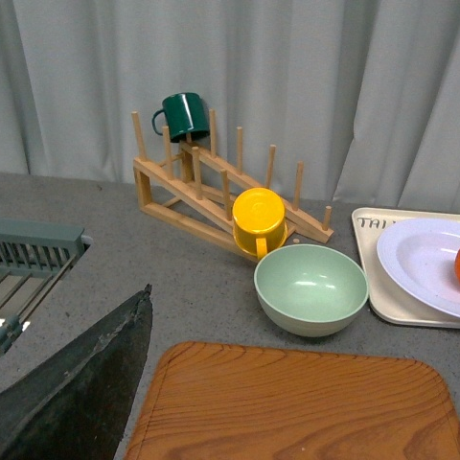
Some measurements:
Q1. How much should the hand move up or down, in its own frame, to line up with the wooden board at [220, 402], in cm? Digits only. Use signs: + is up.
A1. -25.9

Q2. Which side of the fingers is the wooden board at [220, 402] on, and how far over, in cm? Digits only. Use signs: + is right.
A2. -6.0

